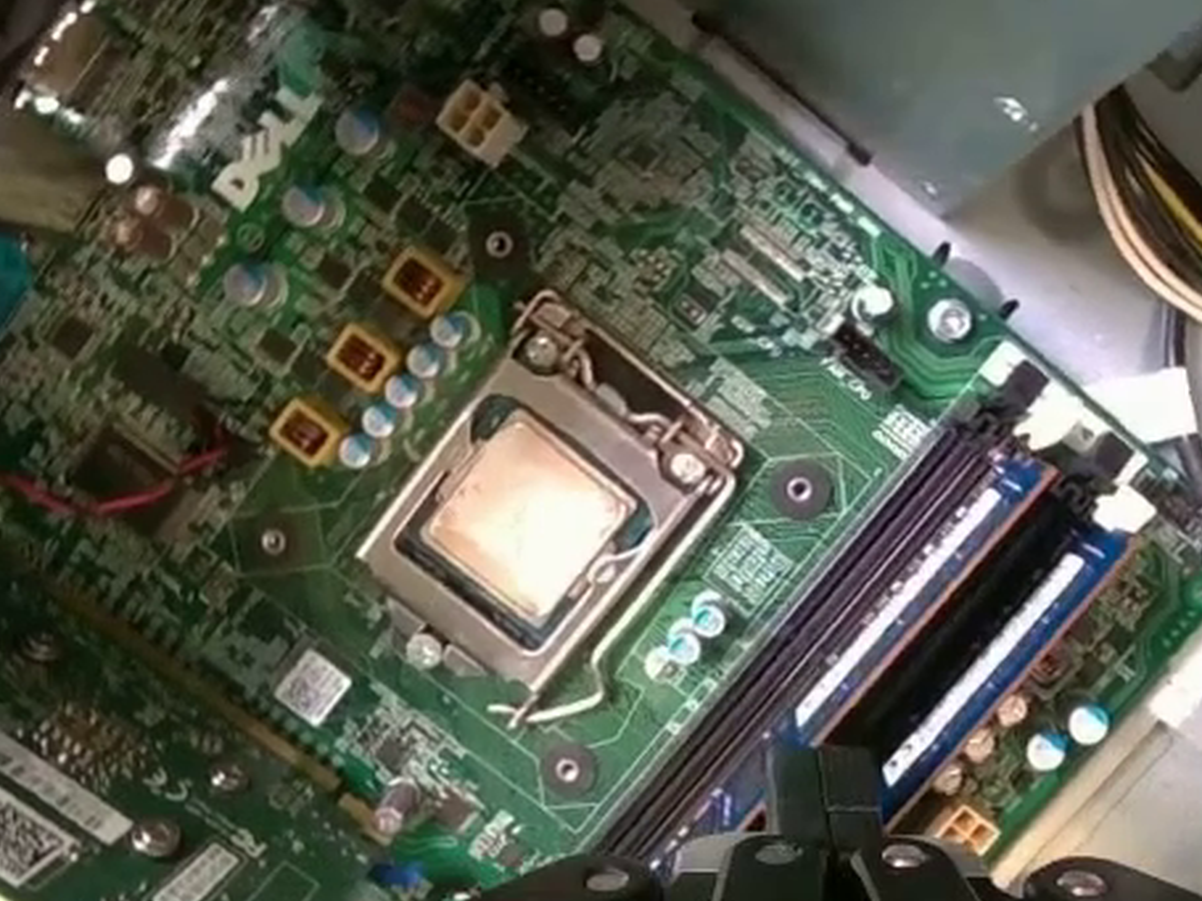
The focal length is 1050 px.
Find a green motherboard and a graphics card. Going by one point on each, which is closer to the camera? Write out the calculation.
Green motherboard: at (236, 236), depth ≈ 20.1 cm
Graphics card: at (46, 844), depth ≈ 15.4 cm
Compare the depths: 15.4 < 20.1
Closer: graphics card
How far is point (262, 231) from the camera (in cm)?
20.1
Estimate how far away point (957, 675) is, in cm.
18.8
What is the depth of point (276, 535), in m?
0.209
